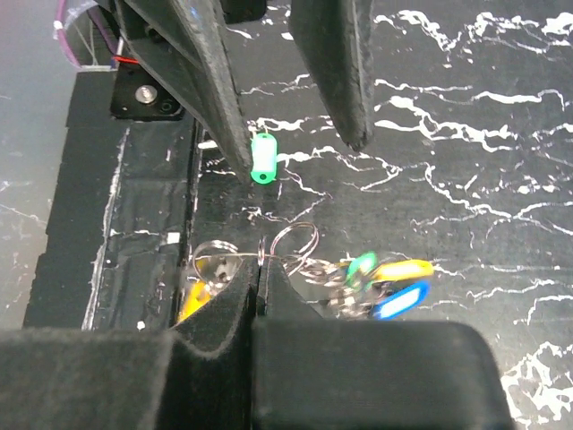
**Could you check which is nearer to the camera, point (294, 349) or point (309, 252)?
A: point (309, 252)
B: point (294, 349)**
B: point (294, 349)

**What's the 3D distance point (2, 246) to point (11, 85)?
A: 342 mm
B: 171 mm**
B: 171 mm

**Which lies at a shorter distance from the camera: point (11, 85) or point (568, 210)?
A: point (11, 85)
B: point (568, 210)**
B: point (568, 210)

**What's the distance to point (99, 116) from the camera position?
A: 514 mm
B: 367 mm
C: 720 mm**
B: 367 mm

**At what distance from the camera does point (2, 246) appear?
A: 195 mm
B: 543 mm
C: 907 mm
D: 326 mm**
D: 326 mm

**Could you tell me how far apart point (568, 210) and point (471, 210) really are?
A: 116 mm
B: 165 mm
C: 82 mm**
C: 82 mm

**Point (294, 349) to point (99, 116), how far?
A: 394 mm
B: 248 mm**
A: 394 mm

